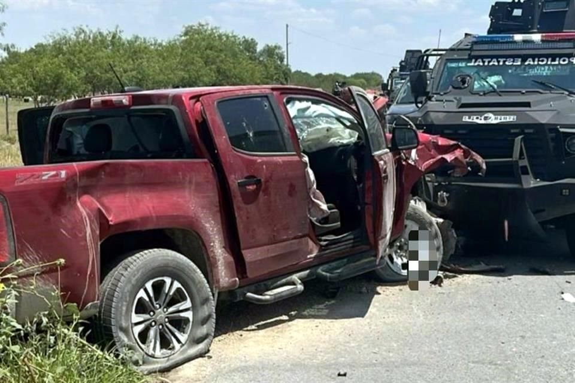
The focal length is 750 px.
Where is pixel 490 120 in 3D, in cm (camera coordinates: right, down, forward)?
(209, -73, 767)

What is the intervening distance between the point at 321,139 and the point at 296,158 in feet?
2.95

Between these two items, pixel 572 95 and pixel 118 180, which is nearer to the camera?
pixel 118 180

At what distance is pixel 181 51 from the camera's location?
52.9 metres

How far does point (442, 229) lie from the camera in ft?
24.4

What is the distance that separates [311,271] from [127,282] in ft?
5.93

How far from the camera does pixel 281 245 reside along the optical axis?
18.2 feet

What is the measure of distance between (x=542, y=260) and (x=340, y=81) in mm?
2970

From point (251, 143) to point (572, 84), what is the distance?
4714mm

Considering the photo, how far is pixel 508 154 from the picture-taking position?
7.64 meters

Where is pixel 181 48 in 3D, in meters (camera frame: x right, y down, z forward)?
(-7.72, -10.48, 54.47)

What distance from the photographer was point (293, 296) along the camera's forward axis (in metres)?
6.36

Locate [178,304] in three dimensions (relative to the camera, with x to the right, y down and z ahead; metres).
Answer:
(-0.70, 0.73, 4.82)

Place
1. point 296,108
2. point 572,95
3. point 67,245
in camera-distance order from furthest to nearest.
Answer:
point 572,95
point 296,108
point 67,245

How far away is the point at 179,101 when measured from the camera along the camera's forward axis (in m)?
5.12

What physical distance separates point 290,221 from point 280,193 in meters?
0.25

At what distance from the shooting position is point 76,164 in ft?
14.2

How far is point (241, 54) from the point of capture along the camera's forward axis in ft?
199

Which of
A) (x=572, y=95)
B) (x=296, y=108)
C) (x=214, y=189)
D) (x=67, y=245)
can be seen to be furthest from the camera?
(x=572, y=95)

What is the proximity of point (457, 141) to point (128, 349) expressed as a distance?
4567 mm

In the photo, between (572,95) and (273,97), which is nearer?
(273,97)

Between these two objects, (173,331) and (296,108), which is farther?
(296,108)

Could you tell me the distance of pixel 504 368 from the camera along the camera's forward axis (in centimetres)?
486
